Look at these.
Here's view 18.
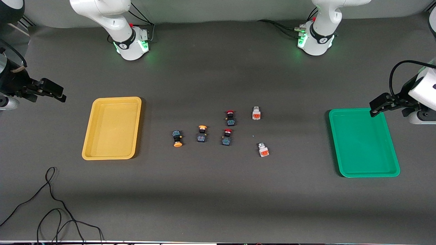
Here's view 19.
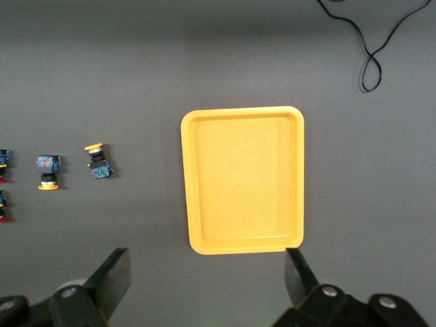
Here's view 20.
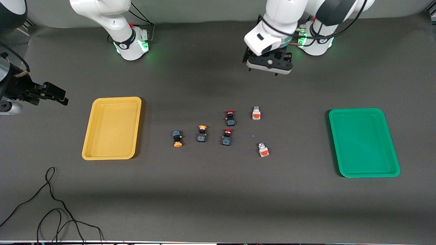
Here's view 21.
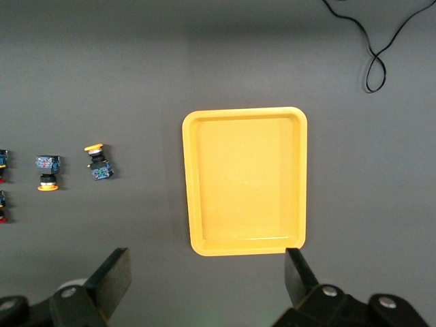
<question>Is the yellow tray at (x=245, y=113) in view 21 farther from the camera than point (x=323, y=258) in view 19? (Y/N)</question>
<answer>N</answer>
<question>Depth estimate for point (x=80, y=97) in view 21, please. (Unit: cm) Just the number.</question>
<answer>58.2</answer>
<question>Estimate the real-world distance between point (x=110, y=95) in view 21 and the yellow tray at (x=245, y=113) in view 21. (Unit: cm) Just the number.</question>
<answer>30.0</answer>
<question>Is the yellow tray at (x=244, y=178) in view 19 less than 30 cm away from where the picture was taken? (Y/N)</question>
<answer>N</answer>
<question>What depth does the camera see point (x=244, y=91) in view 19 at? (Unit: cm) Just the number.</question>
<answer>58.3</answer>
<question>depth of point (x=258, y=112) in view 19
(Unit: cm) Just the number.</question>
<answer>56.5</answer>
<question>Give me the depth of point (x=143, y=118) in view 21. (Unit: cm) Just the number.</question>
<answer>58.9</answer>
